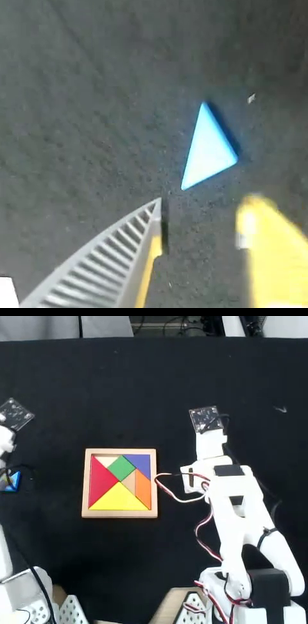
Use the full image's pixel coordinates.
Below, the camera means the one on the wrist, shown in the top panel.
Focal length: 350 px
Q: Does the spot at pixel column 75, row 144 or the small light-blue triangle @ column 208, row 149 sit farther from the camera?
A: the spot at pixel column 75, row 144
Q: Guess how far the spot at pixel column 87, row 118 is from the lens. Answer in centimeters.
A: approximately 20.6 cm
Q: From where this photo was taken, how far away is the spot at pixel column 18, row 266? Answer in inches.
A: approximately 10.0 in
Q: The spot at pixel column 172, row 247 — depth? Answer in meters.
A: approximately 0.210 m
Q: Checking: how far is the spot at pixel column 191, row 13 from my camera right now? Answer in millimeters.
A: approximately 171 mm
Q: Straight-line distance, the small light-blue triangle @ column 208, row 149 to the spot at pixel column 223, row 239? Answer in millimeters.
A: approximately 53 mm
